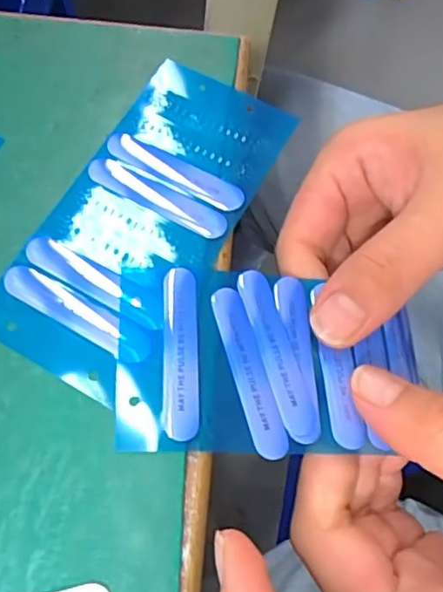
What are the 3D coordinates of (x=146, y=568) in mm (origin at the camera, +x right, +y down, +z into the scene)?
(-19, 69, 147)

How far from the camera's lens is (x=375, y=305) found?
0.565 feet

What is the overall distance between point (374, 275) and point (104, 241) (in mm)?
84

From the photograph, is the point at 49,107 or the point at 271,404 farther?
the point at 49,107

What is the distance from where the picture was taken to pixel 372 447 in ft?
0.567

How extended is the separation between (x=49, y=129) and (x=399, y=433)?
14.8 cm

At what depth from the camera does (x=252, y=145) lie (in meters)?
0.199

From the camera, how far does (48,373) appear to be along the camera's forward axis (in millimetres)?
164

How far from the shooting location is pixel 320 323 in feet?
0.578

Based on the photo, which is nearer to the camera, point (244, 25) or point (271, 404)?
point (271, 404)

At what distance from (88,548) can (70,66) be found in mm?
163

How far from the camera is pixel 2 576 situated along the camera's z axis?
144mm

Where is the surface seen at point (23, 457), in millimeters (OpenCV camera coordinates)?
(-54, 44, 155)

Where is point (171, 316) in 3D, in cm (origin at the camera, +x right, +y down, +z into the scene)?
(-1.5, 0.6, 17.2)

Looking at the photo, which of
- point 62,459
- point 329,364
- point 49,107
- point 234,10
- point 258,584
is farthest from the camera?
point 234,10

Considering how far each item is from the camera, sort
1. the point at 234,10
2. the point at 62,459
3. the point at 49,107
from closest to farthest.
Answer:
the point at 62,459 → the point at 49,107 → the point at 234,10

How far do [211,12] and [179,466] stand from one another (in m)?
0.274

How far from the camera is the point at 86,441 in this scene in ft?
0.520

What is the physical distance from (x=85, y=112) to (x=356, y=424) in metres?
0.138

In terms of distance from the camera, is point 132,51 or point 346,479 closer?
point 346,479

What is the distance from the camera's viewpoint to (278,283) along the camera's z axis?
0.604 ft

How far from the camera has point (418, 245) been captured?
170mm

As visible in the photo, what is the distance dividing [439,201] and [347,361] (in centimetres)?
5.4
